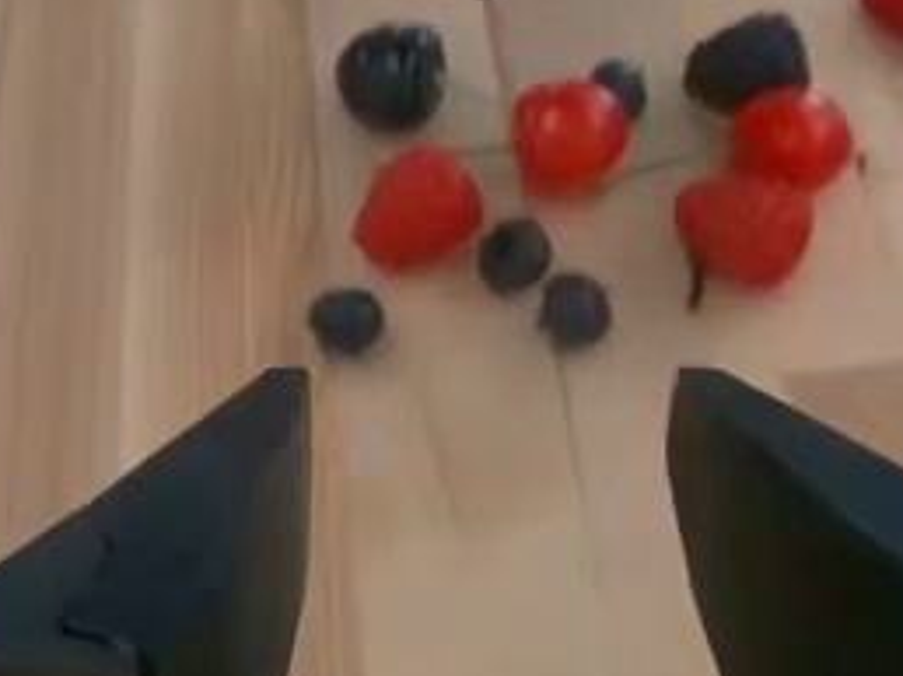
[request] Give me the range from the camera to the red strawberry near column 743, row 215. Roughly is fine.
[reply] Approx. 23 cm
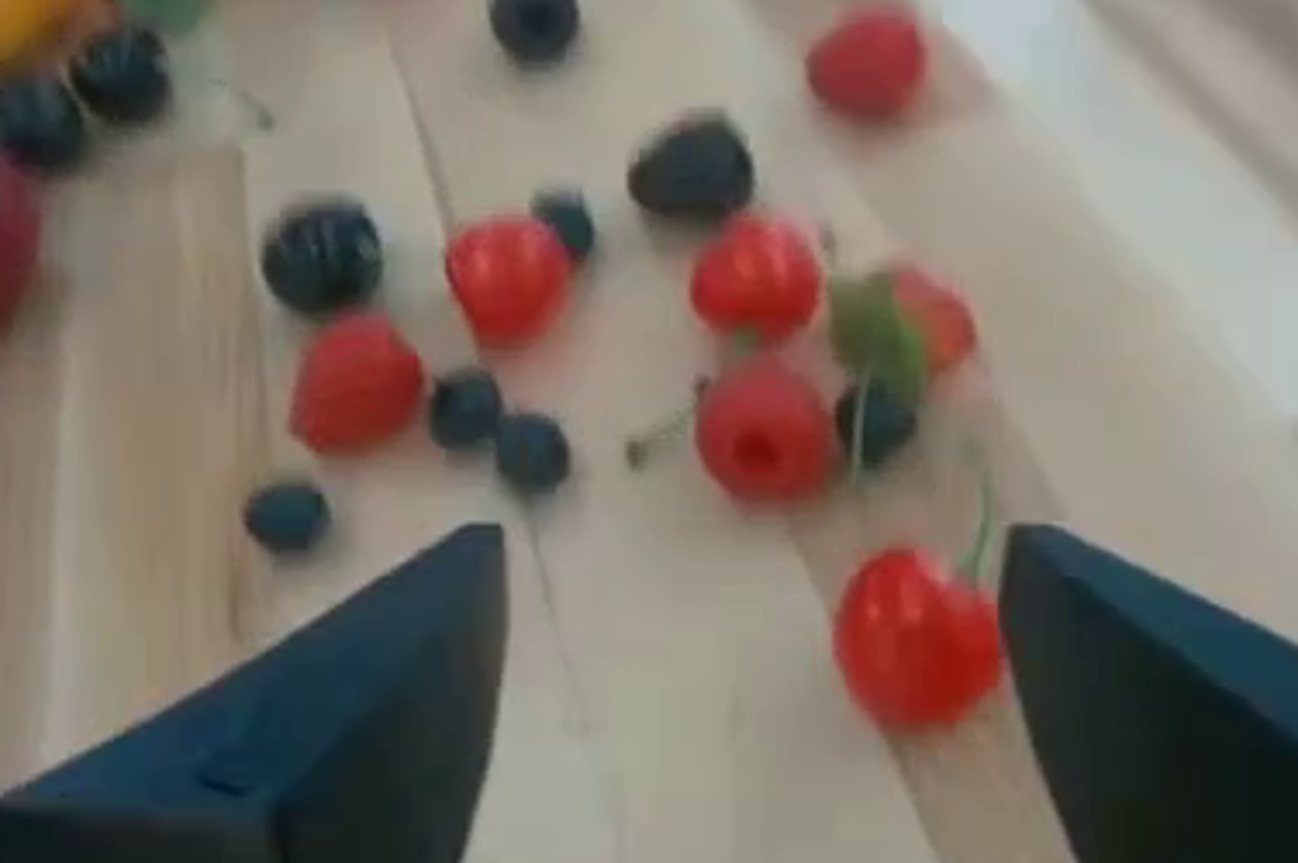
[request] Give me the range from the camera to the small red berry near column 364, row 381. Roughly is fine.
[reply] Approx. 21 cm
